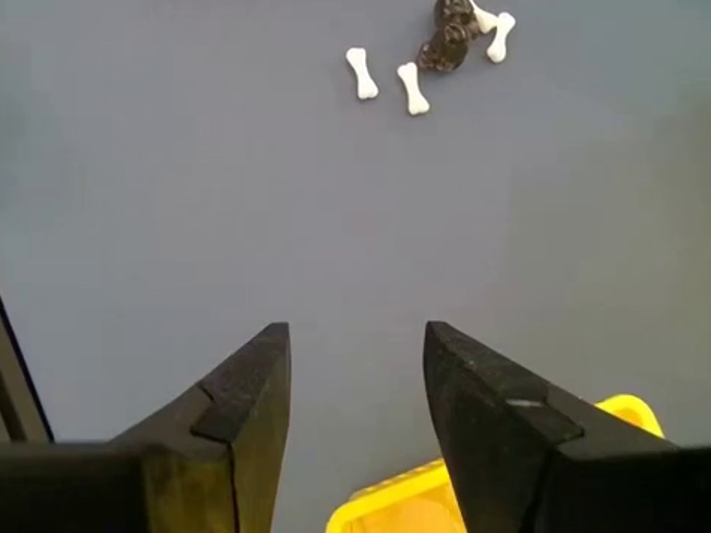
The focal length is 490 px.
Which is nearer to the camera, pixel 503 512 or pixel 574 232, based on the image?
pixel 503 512

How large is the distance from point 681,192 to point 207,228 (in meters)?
0.227

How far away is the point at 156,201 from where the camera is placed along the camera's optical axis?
0.687ft

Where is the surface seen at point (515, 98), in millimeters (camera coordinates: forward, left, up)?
(243, -77, 82)

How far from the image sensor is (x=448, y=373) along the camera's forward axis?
0.305ft

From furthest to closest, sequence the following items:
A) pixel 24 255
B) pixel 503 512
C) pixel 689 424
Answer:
pixel 689 424
pixel 24 255
pixel 503 512

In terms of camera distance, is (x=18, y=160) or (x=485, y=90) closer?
(x=18, y=160)

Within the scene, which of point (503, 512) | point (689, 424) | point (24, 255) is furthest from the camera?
point (689, 424)

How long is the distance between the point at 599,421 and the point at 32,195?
22.7 cm

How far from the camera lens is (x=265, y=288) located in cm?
21.0

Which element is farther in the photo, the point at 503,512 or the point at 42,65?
the point at 42,65

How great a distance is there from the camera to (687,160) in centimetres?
25.1

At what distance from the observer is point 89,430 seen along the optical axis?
0.191m

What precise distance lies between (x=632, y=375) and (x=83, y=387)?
0.786 ft

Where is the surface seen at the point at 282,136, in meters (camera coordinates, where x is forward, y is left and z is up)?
(0.222, 0.034, 0.060)

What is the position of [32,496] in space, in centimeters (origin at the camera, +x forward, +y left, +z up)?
(3.4, 2.4, -1.7)

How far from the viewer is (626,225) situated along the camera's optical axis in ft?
0.787

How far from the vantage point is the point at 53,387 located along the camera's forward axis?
0.192m

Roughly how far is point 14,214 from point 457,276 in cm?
19.7

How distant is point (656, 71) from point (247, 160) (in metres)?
0.211

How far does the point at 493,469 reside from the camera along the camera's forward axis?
0.252 feet

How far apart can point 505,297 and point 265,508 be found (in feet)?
0.557

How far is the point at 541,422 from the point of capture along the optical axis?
0.216 ft
